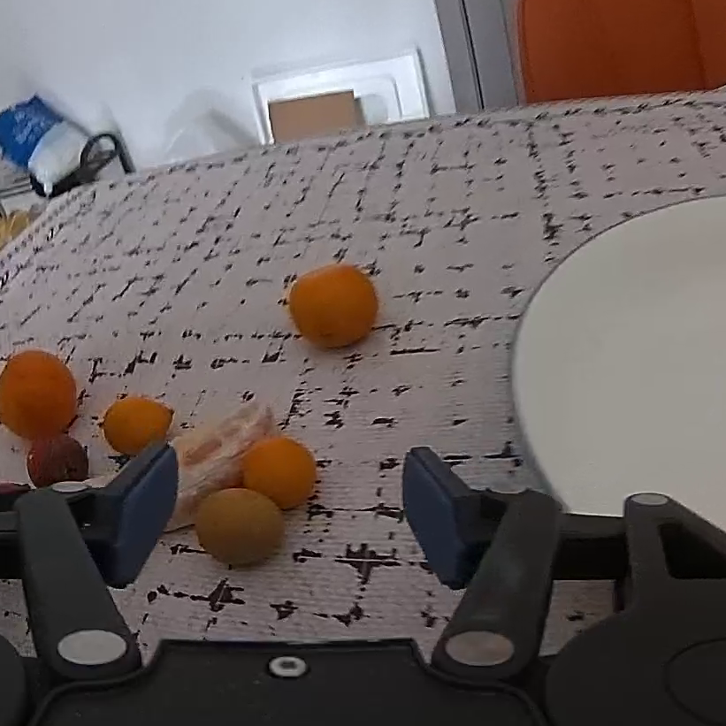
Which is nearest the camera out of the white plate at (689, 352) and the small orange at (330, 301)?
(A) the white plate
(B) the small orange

(A)

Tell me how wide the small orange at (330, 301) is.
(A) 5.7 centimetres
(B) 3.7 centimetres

(B)

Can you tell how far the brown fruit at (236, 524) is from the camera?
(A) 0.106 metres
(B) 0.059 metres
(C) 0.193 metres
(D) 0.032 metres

(C)

